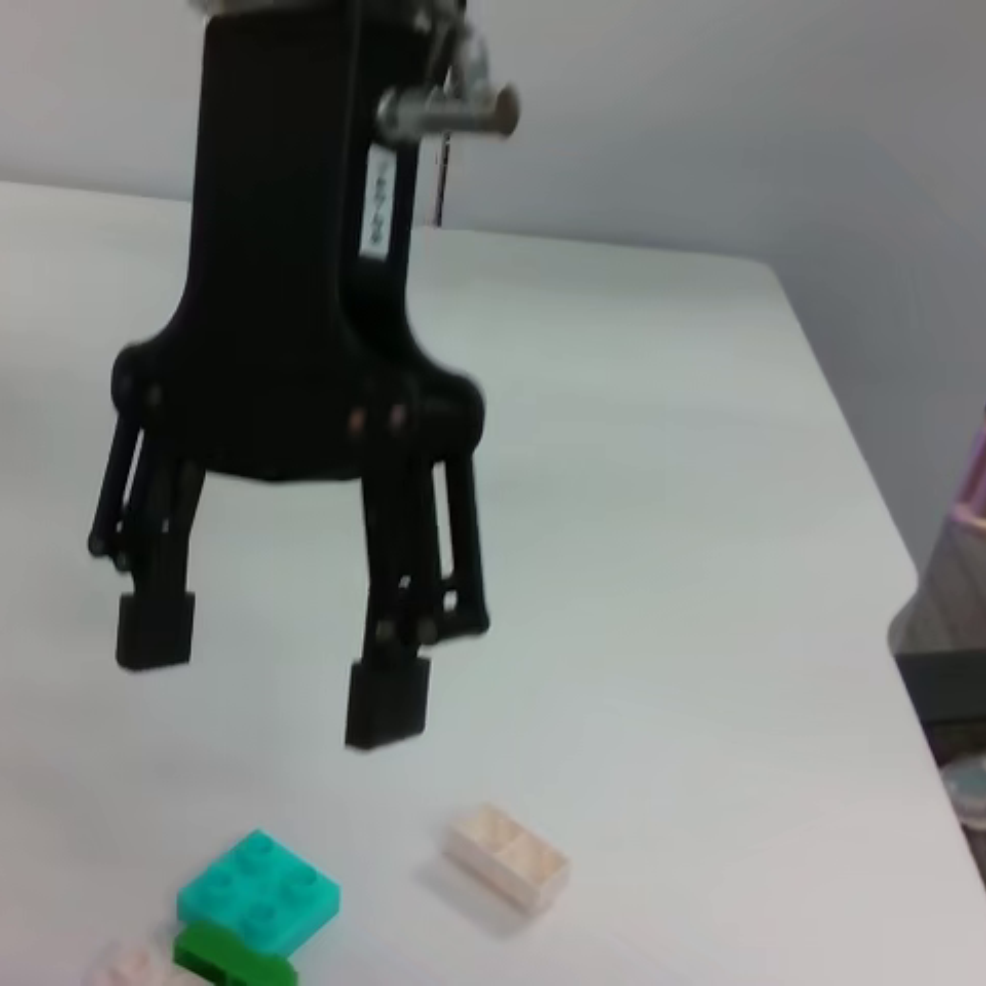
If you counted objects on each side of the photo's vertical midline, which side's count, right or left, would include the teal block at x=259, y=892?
left
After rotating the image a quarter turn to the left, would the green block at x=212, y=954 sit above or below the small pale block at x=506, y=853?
below
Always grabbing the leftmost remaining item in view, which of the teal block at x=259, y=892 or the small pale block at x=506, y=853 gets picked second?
the small pale block
